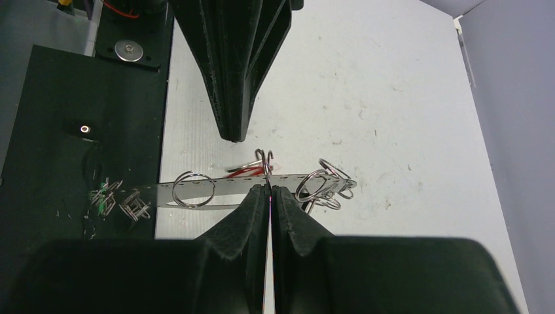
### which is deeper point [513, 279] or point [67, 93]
Point [513, 279]

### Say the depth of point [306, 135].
42.6cm

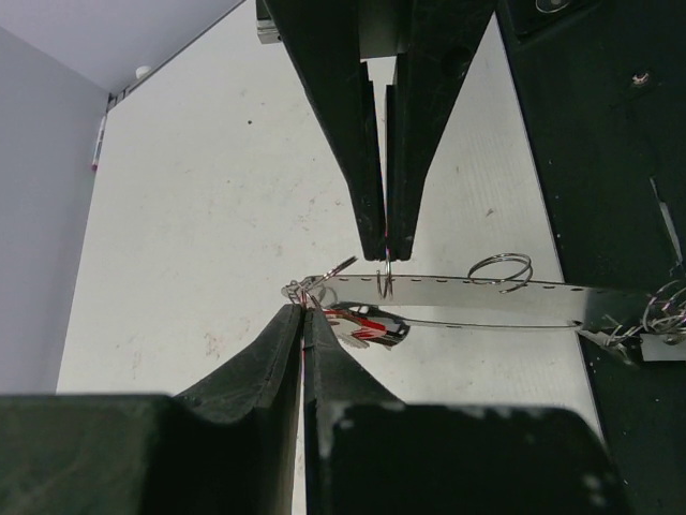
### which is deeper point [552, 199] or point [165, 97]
Point [165, 97]

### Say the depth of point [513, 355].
31.6cm

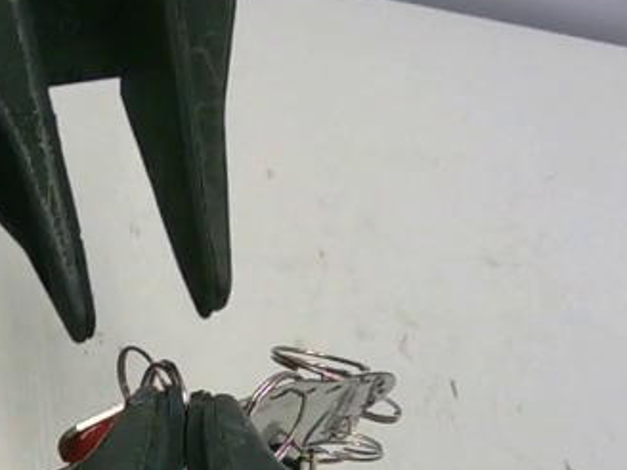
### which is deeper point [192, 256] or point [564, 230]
Point [564, 230]

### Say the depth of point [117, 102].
57.4cm

